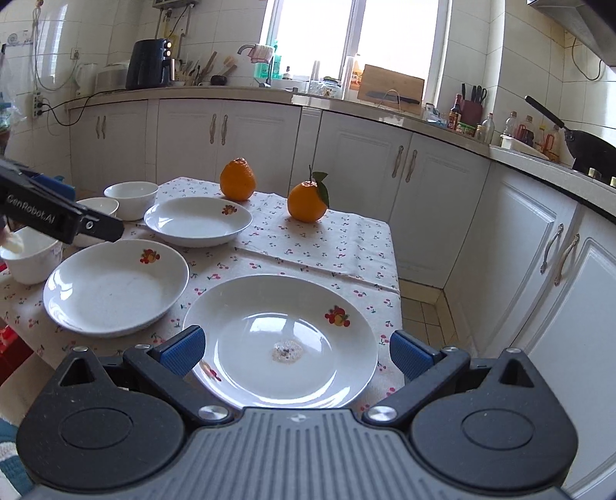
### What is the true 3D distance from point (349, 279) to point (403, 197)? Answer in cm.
The distance is about 88.6 centimeters.

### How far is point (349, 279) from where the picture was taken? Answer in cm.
Depth: 41.9 centimeters.

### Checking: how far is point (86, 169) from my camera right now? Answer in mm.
Somewhere near 1447 millimeters.

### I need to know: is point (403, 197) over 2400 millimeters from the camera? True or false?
False.

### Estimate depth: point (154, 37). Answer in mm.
About 1342 millimeters.

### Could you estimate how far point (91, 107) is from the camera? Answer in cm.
About 122.0 centimeters from the camera.

